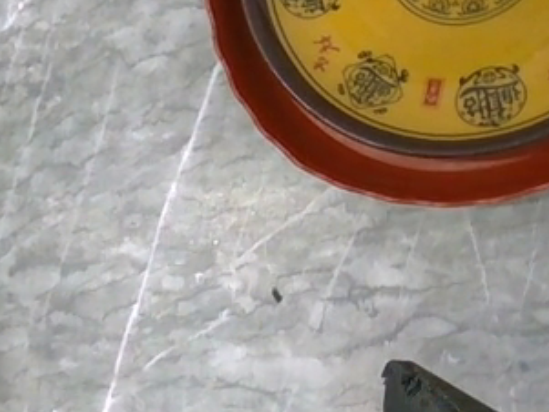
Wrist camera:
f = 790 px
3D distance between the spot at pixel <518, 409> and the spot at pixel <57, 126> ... 9 inches
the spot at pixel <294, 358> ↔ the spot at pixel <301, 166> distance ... 3 inches
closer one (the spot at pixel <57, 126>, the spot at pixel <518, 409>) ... the spot at pixel <518, 409>
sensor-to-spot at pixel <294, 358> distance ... 12 inches
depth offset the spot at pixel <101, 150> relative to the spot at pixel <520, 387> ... 2 inches
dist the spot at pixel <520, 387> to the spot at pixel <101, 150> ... 7 inches
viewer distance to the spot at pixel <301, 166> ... 11 inches
